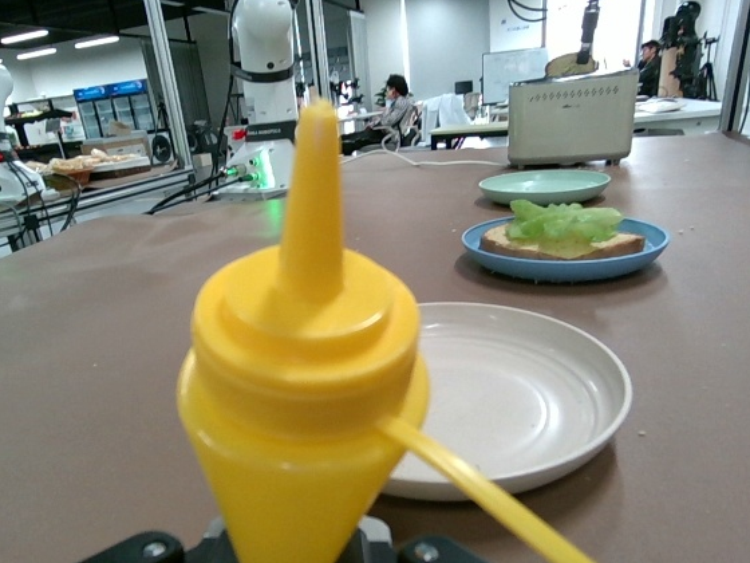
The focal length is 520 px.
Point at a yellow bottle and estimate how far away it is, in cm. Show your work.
Position in the image: (303, 358)
Edges: (195, 308), (390, 418)
Size in pixels = sqrt((390 - 195)^2 + (418 - 308)^2) = 224 px
True size: about 3.5 cm
Distance = focal length * true size / size in pixels = 520 * 3.5 / 224 = 8.1 cm
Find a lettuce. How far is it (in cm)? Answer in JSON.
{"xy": [564, 231], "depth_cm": 49.2}
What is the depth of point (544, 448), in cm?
25.2
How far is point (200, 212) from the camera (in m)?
0.988
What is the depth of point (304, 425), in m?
0.078
